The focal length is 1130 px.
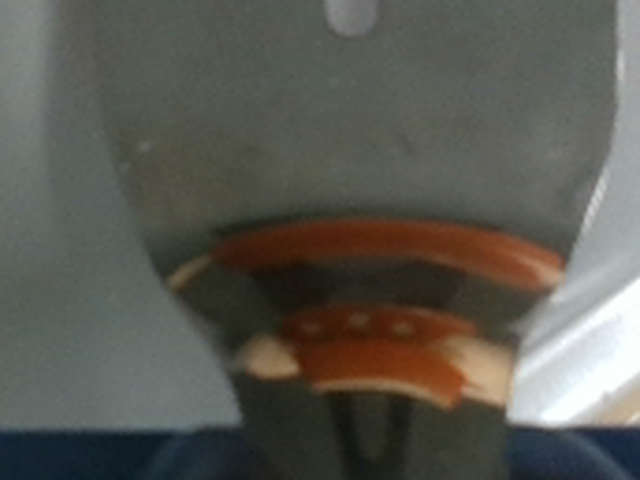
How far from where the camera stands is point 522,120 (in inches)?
4.05

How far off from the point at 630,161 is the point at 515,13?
29mm

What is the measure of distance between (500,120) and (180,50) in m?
0.030

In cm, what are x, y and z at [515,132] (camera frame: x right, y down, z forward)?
(1.7, -1.0, 10.3)

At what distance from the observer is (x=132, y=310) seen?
0.123 meters

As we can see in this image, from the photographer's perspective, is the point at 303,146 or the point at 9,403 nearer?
the point at 303,146

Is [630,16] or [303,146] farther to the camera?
[630,16]

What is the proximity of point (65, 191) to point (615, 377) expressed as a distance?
0.064 metres

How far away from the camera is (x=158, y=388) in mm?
123

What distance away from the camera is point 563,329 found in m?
0.127

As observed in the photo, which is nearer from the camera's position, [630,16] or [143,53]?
[143,53]

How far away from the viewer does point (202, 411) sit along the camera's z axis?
0.123 metres

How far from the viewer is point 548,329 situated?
0.127 m

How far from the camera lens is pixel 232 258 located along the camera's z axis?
0.329ft

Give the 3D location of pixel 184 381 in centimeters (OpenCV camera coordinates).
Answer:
(-1.5, 1.5, 12.3)

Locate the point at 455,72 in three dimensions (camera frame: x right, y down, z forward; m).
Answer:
(0.012, -0.015, 0.103)

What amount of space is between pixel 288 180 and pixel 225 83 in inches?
0.42

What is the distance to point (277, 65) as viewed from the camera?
4.06 inches

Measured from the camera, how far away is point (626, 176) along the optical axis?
0.414 ft

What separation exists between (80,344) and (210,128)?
0.034 m
